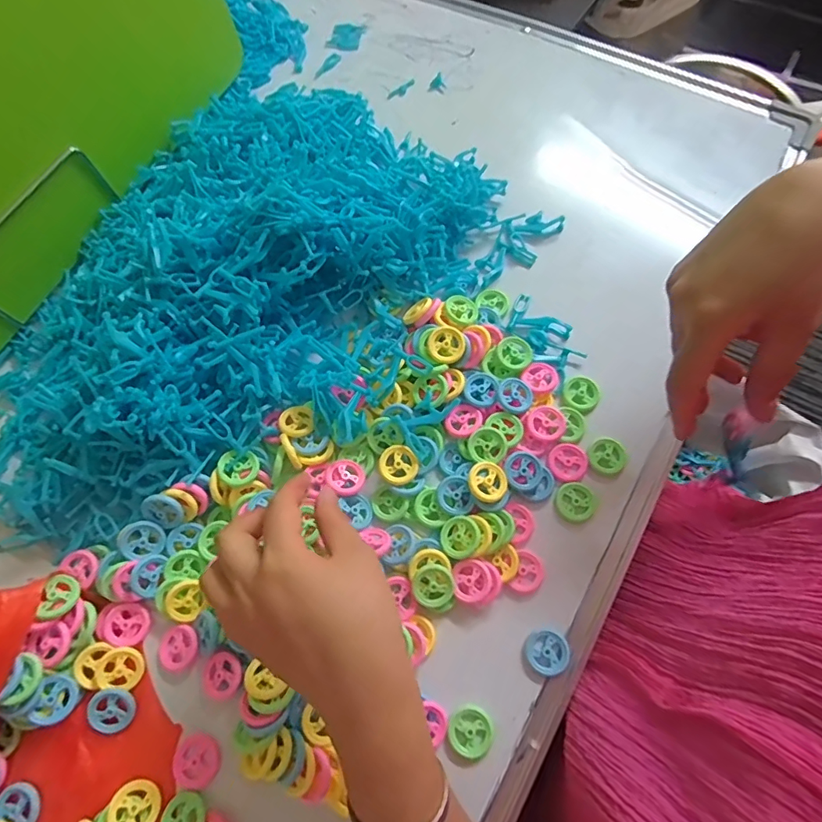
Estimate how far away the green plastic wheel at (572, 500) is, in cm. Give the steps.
Opposite edges: (553, 502), (597, 502)
Actual span ≈ 3.3 cm
Span in the image = 597 - 553 = 44 px
Focal length ≈ 500 px
Depth = focal length * actual span / span in the image = 500 * 3.3 / 44 = 37.5 cm
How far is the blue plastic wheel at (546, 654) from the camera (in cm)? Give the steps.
Opposite edges: (521, 654), (570, 654)
Actual span ≈ 3.3 cm
Span in the image = 570 - 521 = 49 px
Depth = focal length * actual span / span in the image = 500 * 3.3 / 49 = 33.7 cm
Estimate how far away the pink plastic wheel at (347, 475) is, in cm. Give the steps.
Opposite edges: (323, 477), (366, 477)
Actual span ≈ 3.3 cm
Span in the image = 366 - 323 = 43 px
Depth = focal length * actual span / span in the image = 500 * 3.3 / 43 = 38.4 cm
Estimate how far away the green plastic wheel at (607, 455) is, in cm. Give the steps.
Opposite edges: (587, 457), (627, 457)
Actual span ≈ 3.1 cm
Span in the image = 627 - 587 = 40 px
Depth = focal length * actual span / span in the image = 500 * 3.1 / 40 = 38.8 cm
